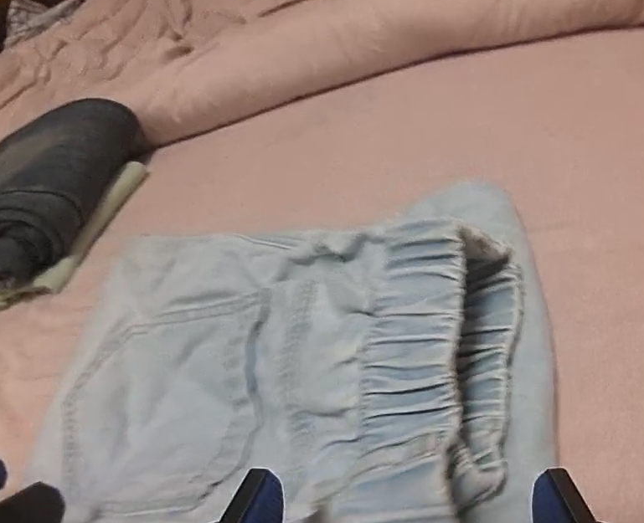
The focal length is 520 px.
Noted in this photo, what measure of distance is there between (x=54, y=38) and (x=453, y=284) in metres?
0.978

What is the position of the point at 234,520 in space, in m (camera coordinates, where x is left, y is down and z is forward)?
(0.018, 0.048, 0.088)

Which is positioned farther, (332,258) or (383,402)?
(332,258)

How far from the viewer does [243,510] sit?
91mm

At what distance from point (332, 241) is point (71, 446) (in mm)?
151

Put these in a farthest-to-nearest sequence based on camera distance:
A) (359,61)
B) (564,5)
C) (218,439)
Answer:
(359,61), (564,5), (218,439)

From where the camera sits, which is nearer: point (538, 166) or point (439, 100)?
point (538, 166)

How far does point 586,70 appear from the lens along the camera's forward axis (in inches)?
11.78

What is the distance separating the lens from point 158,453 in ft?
0.616

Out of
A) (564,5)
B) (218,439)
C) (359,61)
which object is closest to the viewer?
(218,439)

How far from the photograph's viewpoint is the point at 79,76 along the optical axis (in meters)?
0.768

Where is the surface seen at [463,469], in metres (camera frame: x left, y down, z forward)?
(-0.038, 0.057, 0.129)

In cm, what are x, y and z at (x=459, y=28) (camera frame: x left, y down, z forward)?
(-10.2, -19.2, 37.7)

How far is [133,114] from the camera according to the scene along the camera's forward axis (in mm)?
527

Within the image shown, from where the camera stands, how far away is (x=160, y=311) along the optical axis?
22.8 cm

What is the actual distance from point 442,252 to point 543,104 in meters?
0.178

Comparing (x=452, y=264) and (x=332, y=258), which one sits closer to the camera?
(x=452, y=264)

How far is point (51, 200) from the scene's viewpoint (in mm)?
411

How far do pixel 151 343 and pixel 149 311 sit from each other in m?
0.017

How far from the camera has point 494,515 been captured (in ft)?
0.414

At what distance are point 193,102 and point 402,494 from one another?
1.522ft

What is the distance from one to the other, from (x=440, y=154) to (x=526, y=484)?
0.202 metres

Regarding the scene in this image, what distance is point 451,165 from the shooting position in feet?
0.894
